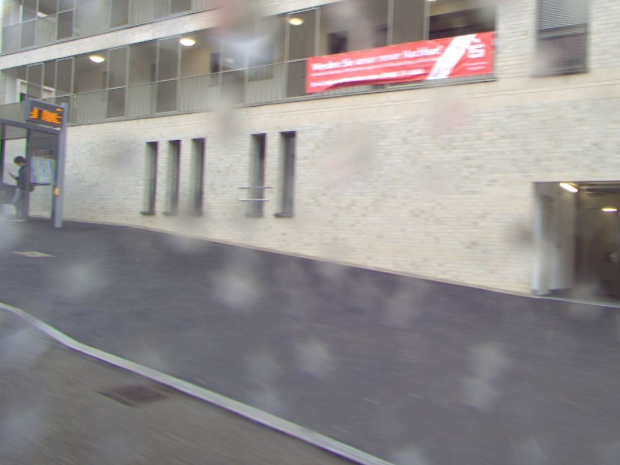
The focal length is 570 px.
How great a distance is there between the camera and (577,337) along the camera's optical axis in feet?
25.1

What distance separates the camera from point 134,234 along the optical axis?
16.1m

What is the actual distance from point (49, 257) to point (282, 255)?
5150 mm

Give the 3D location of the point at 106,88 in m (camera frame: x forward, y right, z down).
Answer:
(22.91, -7.61, -5.26)

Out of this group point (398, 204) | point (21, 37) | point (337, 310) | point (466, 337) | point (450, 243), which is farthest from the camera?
point (21, 37)

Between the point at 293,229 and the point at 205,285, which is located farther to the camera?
the point at 293,229

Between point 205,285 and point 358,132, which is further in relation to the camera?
point 358,132

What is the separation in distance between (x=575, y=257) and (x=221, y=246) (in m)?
9.95

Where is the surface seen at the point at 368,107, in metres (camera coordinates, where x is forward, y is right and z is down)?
(13.80, 1.45, -2.94)

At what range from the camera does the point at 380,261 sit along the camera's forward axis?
13418mm

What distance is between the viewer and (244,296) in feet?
30.5

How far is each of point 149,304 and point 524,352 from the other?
495cm

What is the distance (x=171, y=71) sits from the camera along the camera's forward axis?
18.0m

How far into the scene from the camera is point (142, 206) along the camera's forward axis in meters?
18.5

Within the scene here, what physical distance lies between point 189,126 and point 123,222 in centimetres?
390

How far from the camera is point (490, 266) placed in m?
11.8

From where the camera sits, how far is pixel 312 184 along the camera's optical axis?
14.7 meters

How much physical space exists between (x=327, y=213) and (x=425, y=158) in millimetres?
2938

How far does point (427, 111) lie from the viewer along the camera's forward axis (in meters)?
12.9

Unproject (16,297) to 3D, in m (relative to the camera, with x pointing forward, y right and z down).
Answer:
(7.60, -3.58, 0.77)

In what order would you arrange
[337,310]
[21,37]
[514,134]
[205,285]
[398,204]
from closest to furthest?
[337,310]
[205,285]
[514,134]
[398,204]
[21,37]

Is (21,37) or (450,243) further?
(21,37)

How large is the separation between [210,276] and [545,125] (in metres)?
7.26
